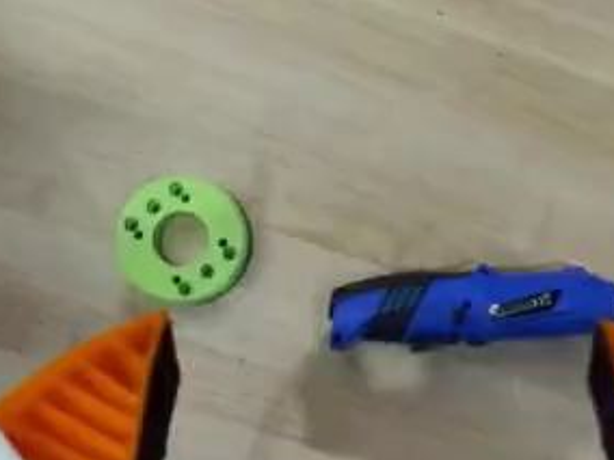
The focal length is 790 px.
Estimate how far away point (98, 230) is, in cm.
55.2
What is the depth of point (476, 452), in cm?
55.9
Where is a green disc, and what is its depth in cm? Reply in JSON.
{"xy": [182, 283], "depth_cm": 53.6}
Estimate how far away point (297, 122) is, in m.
0.566
